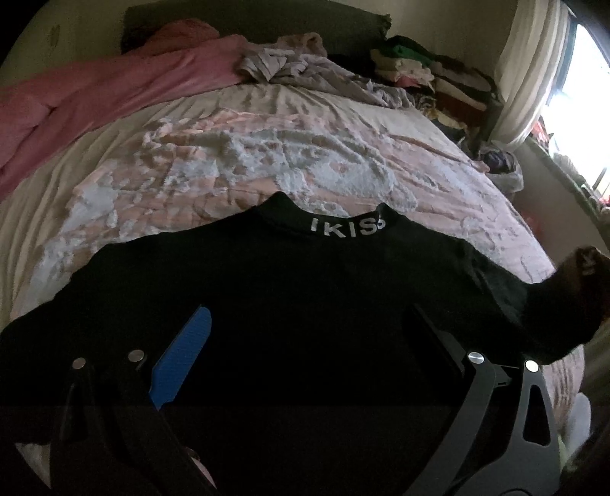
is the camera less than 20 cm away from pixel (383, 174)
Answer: No
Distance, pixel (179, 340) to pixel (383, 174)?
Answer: About 36.3 cm
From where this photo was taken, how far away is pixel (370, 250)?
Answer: About 23.0 cm
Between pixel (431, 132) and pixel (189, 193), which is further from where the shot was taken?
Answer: Pixel (431, 132)
